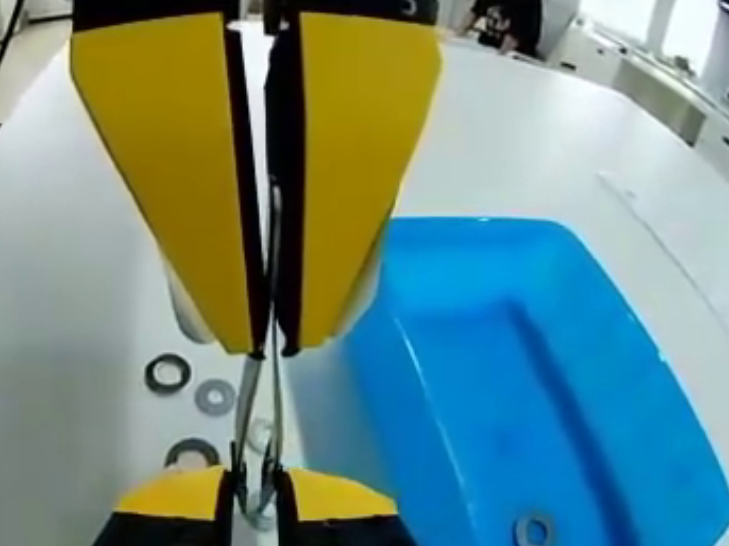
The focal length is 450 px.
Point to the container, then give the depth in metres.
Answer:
[515,364], 0.208 metres

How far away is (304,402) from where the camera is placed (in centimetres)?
17.0

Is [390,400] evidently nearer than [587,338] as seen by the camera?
Yes

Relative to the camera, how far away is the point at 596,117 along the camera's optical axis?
0.627m

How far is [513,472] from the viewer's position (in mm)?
164

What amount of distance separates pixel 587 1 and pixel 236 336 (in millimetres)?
5156

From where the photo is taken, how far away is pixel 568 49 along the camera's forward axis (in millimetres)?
2922

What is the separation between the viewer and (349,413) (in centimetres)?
17.2

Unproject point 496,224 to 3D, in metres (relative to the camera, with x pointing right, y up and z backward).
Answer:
(0.060, 0.022, -0.198)

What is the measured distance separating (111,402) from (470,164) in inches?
12.41

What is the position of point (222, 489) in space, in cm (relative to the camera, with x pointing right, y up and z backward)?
(-2.9, -4.9, -8.8)

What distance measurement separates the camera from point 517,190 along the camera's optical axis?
0.349 metres

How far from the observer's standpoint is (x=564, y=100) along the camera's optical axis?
0.640 metres

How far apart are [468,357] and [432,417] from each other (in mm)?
86

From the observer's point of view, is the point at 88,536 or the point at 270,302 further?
the point at 88,536

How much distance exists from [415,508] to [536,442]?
0.074 metres

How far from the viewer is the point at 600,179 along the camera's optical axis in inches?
16.69

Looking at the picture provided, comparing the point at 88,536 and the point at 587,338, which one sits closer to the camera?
the point at 88,536
